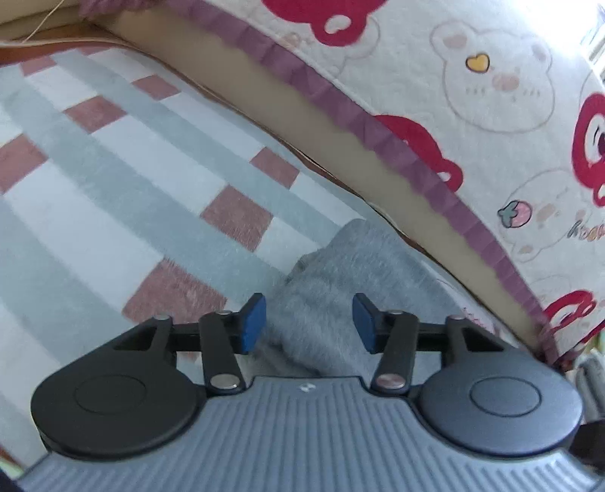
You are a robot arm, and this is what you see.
Which is farther from the spot the photo was taken from, the point at column 452, row 352 or the point at column 368, row 27?
the point at column 368, row 27
Give me the depth of the point at column 529, row 313.
approximately 539 millimeters
Does the point at column 114, row 53 sit beyond the 580 millimeters mark from the camera? (yes/no)
no
camera to the point at column 537, row 158 distance pls
approximately 345 millimeters
Seen from the camera, which is farther off, the point at column 199, row 22 or the point at column 470, row 335?
the point at column 199, row 22
Quick check: how far is the point at column 114, row 53 from the point at column 529, row 313?
approximately 1011 millimeters
What's the distance between the point at column 368, row 27 and the point at column 199, row 22?
approximately 276 millimeters
